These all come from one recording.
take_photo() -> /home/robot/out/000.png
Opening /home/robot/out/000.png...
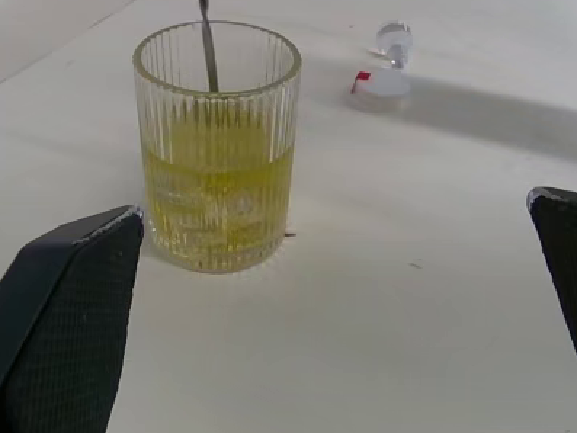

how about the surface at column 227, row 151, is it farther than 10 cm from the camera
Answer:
Yes.
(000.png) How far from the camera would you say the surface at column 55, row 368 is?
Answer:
Depth: 6.7 cm.
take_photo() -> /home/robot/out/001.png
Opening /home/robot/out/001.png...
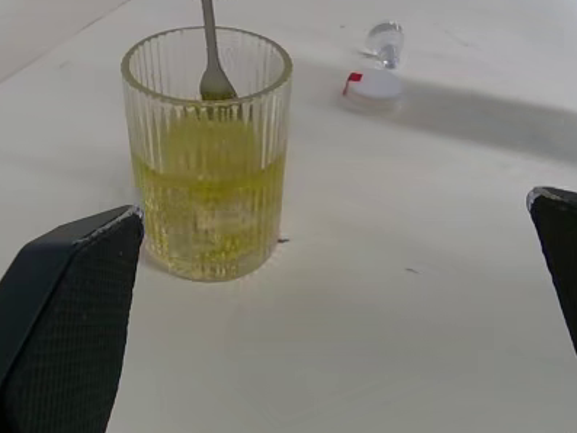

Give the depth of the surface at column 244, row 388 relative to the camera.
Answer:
Depth: 22.5 cm.
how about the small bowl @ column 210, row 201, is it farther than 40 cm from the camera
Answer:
No.
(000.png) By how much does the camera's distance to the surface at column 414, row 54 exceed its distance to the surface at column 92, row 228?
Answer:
Around 36.6 cm, I think.
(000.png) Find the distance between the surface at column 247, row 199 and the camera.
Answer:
About 24.5 cm from the camera.
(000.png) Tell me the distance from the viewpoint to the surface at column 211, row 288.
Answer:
Maybe 26.1 cm.
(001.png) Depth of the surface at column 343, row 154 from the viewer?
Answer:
It's 34.3 cm away.
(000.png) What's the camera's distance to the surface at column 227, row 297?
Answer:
About 25.8 cm from the camera.
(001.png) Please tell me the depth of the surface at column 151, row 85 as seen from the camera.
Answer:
Depth: 24.8 cm.
